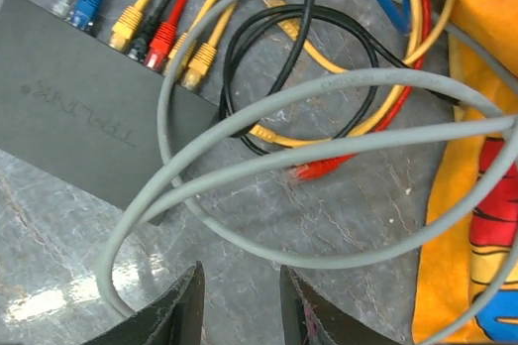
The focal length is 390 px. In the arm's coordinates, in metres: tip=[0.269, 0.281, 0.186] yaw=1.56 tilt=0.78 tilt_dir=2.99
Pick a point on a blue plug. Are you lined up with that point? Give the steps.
Blue plug: pixel (86, 7)
Where the gripper would land if lowered straight down: (214, 227)
Gap right in the picture ≈ -0.089 m
Gap up in the picture ≈ 0.160 m
Picture right, in the arm's axes = (cos(yaw), sin(yaw)) = (cos(1.56), sin(1.56)) = (0.011, 1.000)
Picture up, in the arm's axes = (-sin(yaw), cos(yaw)) = (-1.000, 0.011)
Move = gap right × picture right + gap up × picture up = -0.089 × (0.011, 1.000) + 0.160 × (-1.000, 0.011) = (-0.161, -0.087) m
New position = tip + move = (0.269, 0.281) + (-0.161, -0.087) = (0.108, 0.194) m
Length of the move = √((-0.161)² + (-0.087)²) = 0.183 m
Lined up (within 0.02 m)? 0.183 ≥ 0.02, so no
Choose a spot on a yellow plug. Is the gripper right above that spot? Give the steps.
Yellow plug: pixel (199, 66)
Where the gripper would land if lowered straight down: (214, 227)
Gap right in the picture ≈ -0.010 m
Gap up in the picture ≈ 0.122 m
Picture right, in the arm's axes = (cos(yaw), sin(yaw)) = (cos(1.56), sin(1.56)) = (0.011, 1.000)
Picture up, in the arm's axes = (-sin(yaw), cos(yaw)) = (-1.000, 0.011)
Move = gap right × picture right + gap up × picture up = -0.010 × (0.011, 1.000) + 0.122 × (-1.000, 0.011) = (-0.122, -0.009) m
New position = tip + move = (0.269, 0.281) + (-0.122, -0.009) = (0.147, 0.272) m
Length of the move = √((-0.122)² + (-0.009)²) = 0.122 m
Lined up (within 0.02 m)? 0.122 ≥ 0.02, so no
